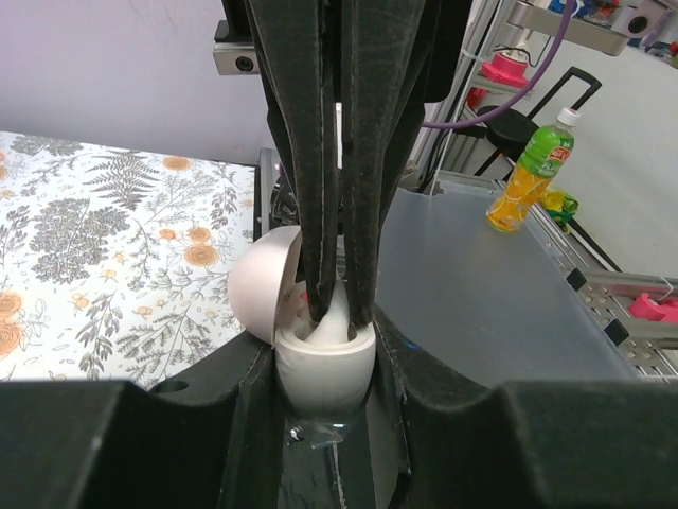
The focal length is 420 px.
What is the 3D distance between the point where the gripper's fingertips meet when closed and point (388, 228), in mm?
532

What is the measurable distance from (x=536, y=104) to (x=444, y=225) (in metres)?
1.511

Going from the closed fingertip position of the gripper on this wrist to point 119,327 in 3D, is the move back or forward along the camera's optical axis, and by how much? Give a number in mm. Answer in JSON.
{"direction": "forward", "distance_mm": 267}

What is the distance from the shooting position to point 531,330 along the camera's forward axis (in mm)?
571

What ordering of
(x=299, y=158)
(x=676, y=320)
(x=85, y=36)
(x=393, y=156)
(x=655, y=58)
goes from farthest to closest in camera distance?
(x=655, y=58)
(x=676, y=320)
(x=85, y=36)
(x=393, y=156)
(x=299, y=158)

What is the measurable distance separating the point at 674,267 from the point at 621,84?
1.008m

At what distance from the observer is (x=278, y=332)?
9.9 centimetres

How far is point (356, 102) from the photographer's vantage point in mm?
83

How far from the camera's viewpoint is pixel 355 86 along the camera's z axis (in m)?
0.083

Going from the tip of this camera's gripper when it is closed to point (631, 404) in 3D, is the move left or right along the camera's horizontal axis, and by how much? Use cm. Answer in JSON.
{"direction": "right", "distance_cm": 2.5}

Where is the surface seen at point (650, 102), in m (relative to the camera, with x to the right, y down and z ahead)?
(1.607, -0.782, 2.060)

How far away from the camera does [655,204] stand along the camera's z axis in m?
2.025

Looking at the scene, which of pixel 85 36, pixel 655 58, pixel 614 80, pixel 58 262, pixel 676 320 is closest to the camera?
pixel 58 262

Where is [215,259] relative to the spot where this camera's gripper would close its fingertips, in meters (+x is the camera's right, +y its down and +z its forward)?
(-0.143, -0.017, 0.372)

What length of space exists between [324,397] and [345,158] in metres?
0.052

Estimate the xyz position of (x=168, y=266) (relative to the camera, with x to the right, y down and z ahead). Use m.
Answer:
(-0.192, 0.010, 0.492)

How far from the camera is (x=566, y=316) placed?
614 mm

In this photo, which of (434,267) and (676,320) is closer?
(434,267)

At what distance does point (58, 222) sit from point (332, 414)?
0.533 metres

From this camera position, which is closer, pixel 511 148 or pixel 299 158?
pixel 299 158

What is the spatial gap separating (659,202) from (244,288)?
2.522 meters

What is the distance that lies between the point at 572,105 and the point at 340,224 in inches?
80.01

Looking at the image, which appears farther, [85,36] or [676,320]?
[676,320]

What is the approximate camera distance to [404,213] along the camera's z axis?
0.715 meters

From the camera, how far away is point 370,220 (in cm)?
9.0

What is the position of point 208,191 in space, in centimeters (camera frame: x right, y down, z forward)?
(-18.4, -10.0, 62.3)

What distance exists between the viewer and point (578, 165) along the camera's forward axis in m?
2.416
